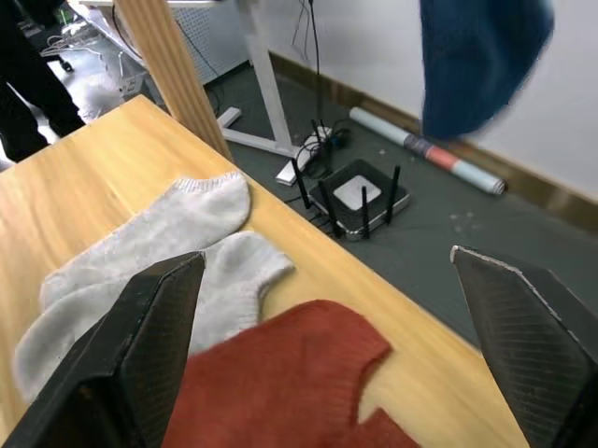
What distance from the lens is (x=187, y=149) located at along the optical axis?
0.39 meters

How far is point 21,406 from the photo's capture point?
233mm

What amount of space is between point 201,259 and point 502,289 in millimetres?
76

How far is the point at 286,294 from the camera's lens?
247 millimetres

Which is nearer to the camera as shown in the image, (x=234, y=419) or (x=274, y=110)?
(x=234, y=419)

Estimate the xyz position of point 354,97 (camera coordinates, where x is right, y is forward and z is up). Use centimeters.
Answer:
(19.9, 133.3, 45.7)

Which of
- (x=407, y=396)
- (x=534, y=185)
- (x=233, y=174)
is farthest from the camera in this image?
(x=534, y=185)

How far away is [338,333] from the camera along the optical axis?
0.22 metres

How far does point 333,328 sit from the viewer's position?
22.0 cm

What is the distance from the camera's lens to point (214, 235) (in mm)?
286

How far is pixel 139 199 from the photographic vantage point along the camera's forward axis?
1.148 ft

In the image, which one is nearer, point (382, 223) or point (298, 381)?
point (298, 381)

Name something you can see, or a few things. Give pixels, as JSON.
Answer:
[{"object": "small router", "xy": [360, 196]}]

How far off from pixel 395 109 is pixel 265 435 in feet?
3.81

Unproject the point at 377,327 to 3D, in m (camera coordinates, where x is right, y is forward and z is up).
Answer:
(0.047, 0.221, -0.063)

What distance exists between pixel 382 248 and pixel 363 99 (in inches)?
23.85

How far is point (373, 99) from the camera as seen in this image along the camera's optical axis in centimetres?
125.4

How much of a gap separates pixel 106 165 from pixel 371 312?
33.0 centimetres
